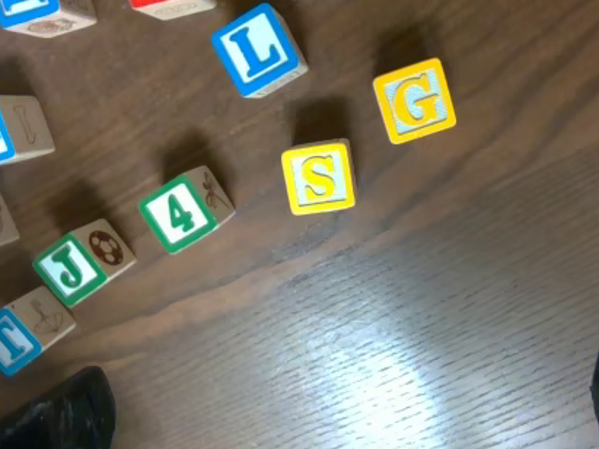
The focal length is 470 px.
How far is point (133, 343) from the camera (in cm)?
27.7
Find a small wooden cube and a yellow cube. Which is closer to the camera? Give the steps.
Small wooden cube: at (88, 258), depth ≈ 23.3 cm
Yellow cube: at (411, 88), depth ≈ 20.3 cm
Depths: 20.3 < 23.3
Answer: yellow cube
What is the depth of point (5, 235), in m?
0.256
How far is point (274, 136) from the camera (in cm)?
24.2
